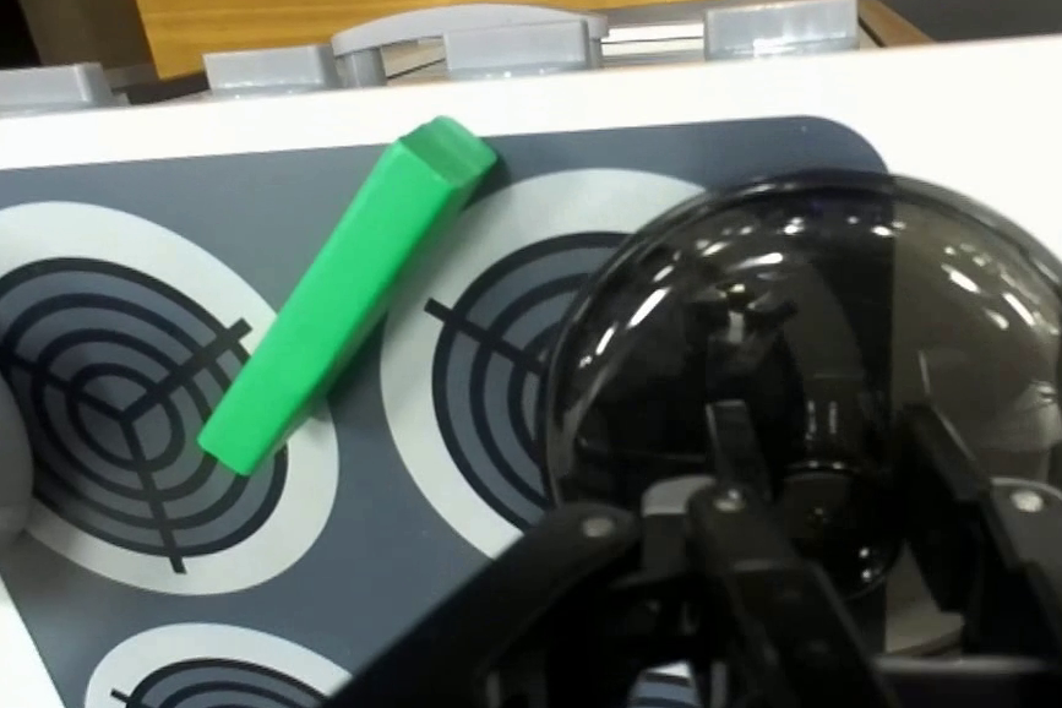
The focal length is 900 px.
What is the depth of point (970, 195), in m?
0.182
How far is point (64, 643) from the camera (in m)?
0.279
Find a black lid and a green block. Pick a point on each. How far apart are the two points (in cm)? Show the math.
Black lid: at (832, 294), depth ≈ 17.5 cm
Green block: at (435, 163), depth ≈ 17.1 cm
Difference across the image ≈ 8.0 cm
Depth difference = 17.5 - 17.1 = 0.4 cm
Straight-line distance = sqrt(difference across the image^2 + depth difference^2) = sqrt(8.0^2 + 0.4^2) = 8.0 cm
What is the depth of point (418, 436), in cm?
22.7
